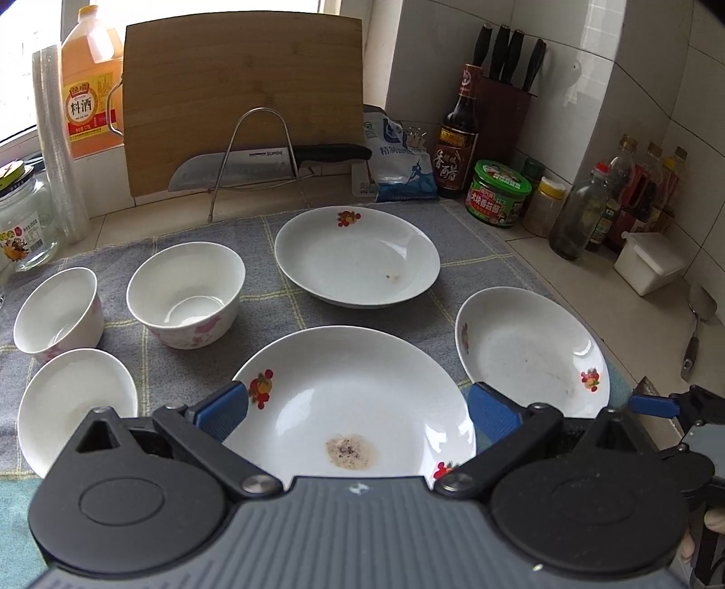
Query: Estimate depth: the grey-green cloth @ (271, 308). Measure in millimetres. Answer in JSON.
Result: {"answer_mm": 327}
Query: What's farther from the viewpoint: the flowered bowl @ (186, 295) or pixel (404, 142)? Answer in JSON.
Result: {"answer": "pixel (404, 142)"}
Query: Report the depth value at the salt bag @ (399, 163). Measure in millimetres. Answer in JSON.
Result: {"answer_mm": 504}
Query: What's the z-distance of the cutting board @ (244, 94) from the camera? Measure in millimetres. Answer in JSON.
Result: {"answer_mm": 375}
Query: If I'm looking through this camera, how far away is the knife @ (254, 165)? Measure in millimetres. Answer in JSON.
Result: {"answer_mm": 419}
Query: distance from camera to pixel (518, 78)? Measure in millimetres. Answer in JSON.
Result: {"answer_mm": 488}
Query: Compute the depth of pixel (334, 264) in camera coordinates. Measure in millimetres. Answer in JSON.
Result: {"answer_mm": 381}
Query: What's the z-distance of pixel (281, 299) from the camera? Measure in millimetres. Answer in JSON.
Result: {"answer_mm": 337}
